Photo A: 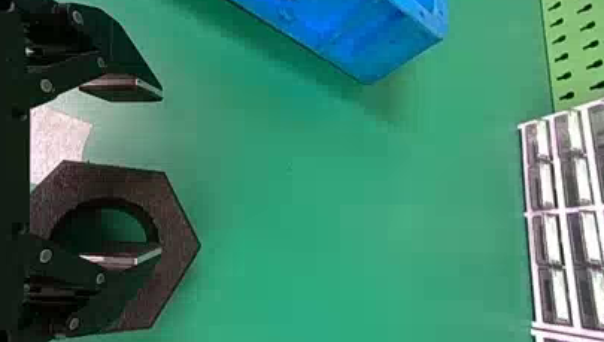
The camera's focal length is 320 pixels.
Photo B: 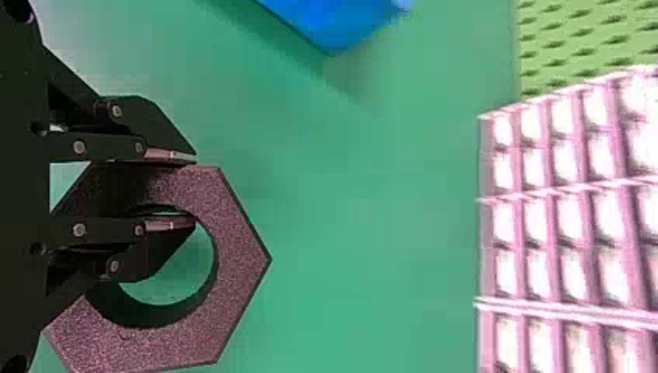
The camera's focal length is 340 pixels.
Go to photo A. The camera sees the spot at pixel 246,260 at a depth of 25.3 cm.
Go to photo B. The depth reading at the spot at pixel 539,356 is 42.8 cm.
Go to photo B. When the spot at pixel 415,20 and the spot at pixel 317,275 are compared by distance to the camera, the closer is the spot at pixel 317,275.
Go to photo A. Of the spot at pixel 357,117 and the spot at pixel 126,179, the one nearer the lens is the spot at pixel 126,179.
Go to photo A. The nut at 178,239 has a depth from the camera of 18.0 cm.
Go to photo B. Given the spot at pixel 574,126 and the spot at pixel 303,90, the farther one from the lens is the spot at pixel 574,126.
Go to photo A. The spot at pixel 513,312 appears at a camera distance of 44.0 cm.
